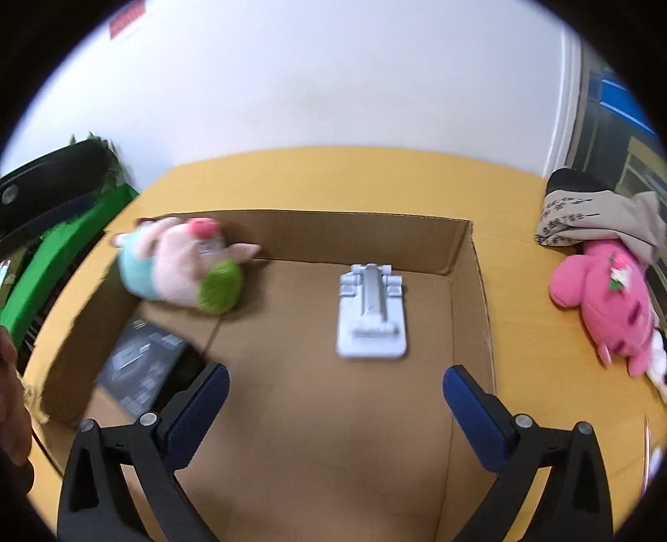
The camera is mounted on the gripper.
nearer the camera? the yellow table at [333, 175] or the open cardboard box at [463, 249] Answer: open cardboard box
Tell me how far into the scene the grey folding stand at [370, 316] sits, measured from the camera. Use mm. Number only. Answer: 241
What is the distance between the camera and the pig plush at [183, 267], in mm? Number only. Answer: 222
